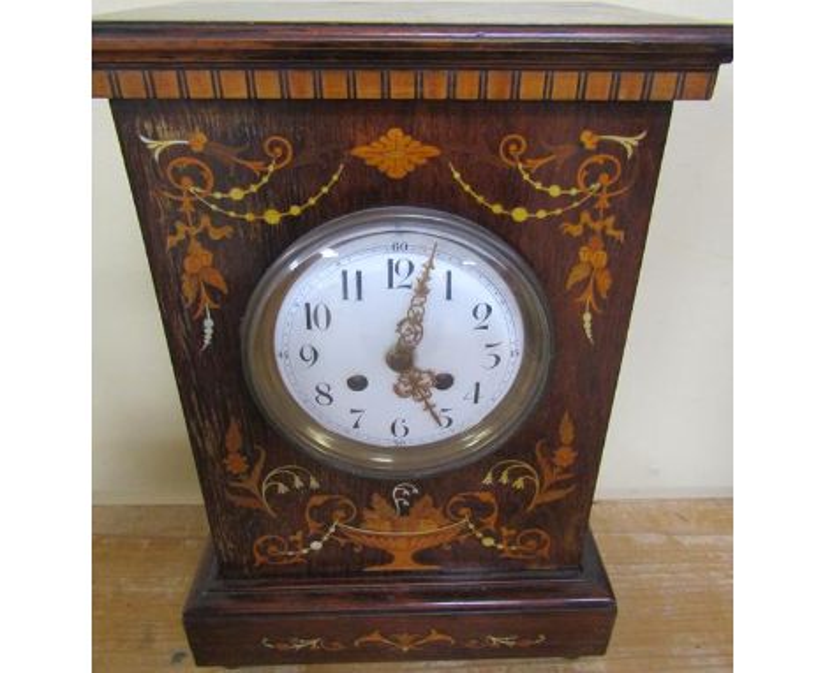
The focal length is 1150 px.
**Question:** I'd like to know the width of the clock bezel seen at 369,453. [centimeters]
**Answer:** 14.0 centimeters

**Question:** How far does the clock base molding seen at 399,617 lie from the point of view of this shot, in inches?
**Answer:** 22.8 inches

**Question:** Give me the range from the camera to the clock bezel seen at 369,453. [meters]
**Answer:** 0.537 meters

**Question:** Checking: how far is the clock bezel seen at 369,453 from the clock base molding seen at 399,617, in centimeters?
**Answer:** 9.7 centimeters

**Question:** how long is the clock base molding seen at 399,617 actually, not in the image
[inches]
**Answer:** 8.6 inches

